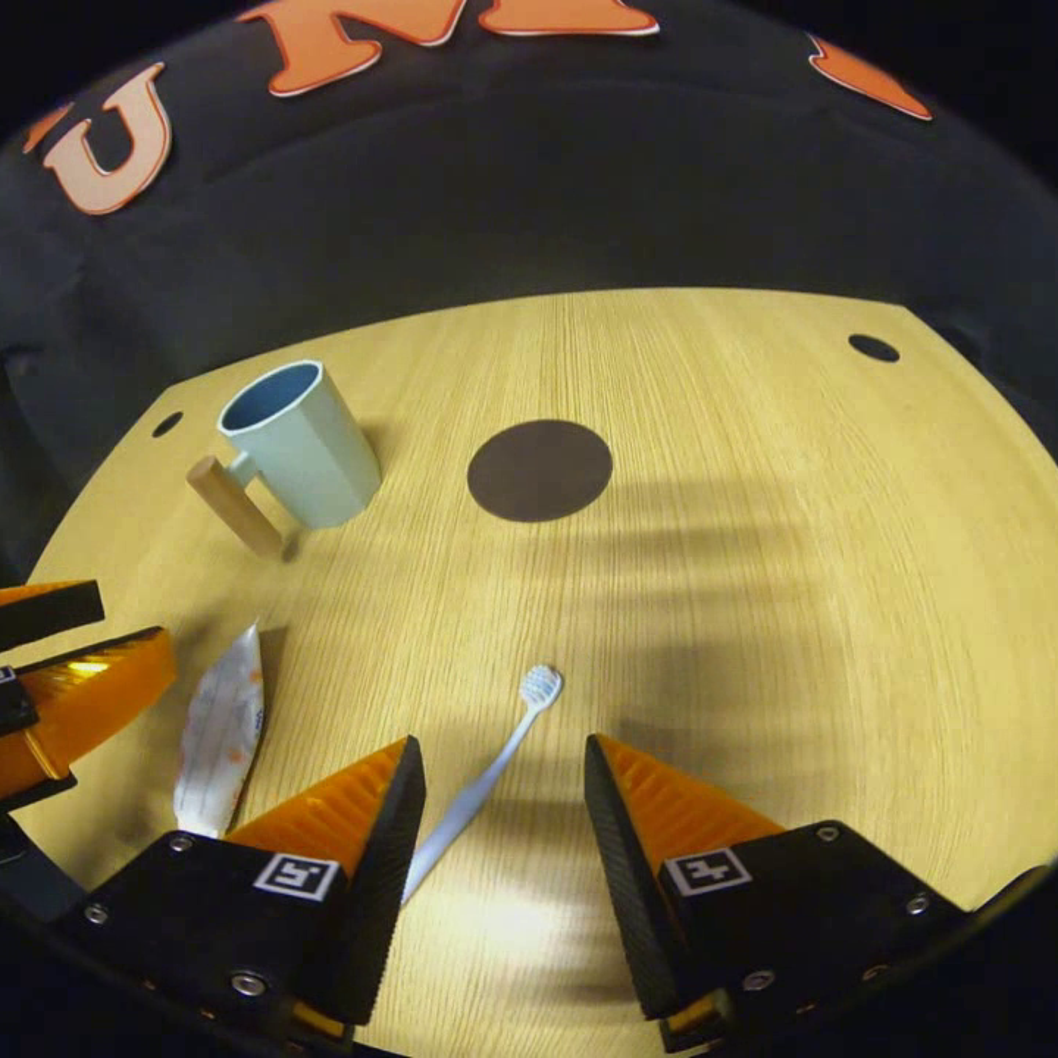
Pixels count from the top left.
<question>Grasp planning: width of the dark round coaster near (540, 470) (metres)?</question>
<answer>About 0.092 m.</answer>
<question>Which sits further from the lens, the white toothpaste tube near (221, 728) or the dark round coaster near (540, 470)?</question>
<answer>The dark round coaster.</answer>
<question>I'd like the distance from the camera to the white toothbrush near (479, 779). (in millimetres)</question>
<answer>About 183 mm.</answer>
